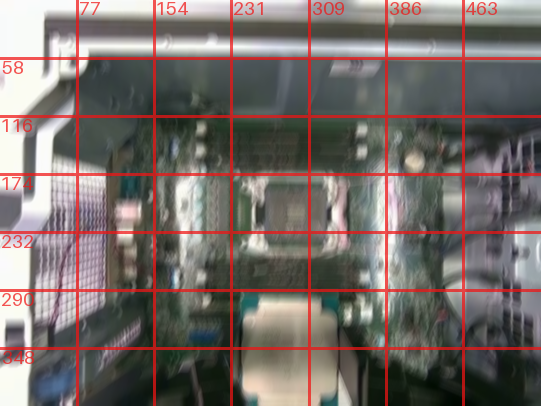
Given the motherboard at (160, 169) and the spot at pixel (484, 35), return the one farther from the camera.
The motherboard at (160, 169) is farther.

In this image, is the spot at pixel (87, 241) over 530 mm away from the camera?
Nope.

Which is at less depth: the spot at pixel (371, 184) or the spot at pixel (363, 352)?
Pretty sure it's the spot at pixel (363, 352).

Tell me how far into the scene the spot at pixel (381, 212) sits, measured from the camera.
About 323 mm.

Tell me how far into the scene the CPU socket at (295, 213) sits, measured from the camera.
About 319 mm.

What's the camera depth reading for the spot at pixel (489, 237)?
It's 339 mm away.

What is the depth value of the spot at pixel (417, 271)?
322 mm.

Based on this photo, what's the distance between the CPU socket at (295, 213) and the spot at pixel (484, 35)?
Just about 195 mm.

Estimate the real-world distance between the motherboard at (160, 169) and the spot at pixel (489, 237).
It's about 337 mm.

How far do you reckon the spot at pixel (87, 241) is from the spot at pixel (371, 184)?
Close to 252 mm.

